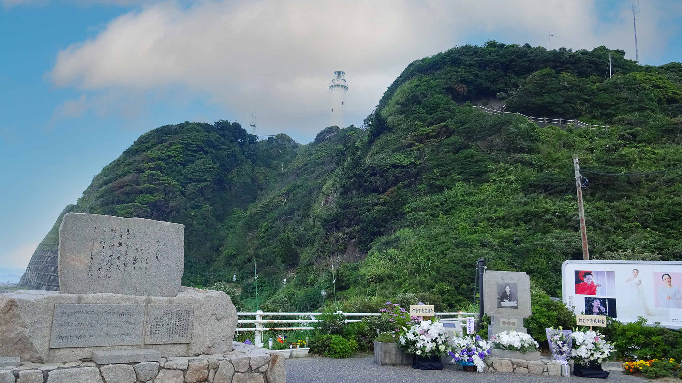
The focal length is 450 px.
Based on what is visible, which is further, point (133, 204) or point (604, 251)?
point (133, 204)

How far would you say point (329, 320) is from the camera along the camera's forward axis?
955 cm

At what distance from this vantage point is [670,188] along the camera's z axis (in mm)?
20281

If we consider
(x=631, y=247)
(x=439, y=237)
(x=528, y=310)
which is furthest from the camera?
(x=439, y=237)

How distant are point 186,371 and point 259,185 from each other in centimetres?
4329

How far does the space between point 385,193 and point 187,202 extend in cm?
1968

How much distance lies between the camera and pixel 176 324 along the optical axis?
566 cm

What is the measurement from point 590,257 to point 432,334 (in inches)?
470

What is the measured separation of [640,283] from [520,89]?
2612 cm

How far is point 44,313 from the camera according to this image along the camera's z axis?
4.91m

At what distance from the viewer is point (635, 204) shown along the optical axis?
19.8 m

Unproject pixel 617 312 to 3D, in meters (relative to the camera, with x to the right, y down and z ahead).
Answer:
(6.19, 2.71, 10.19)

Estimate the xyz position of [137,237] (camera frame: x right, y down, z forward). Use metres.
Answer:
(-2.60, 0.59, 5.80)

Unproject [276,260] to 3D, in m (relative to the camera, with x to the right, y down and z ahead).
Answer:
(-4.35, 4.67, 30.72)

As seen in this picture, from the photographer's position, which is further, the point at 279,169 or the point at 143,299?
the point at 279,169

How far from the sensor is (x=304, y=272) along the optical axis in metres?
25.9

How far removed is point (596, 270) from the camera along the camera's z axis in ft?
34.6

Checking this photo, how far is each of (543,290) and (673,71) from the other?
31389 mm

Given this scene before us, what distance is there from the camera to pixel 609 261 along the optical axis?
409 inches

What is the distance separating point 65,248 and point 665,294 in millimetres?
11071

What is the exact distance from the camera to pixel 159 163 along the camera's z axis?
40406 mm

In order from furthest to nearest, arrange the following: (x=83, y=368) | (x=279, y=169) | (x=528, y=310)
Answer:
(x=279, y=169) → (x=528, y=310) → (x=83, y=368)

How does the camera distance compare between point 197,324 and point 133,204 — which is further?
point 133,204
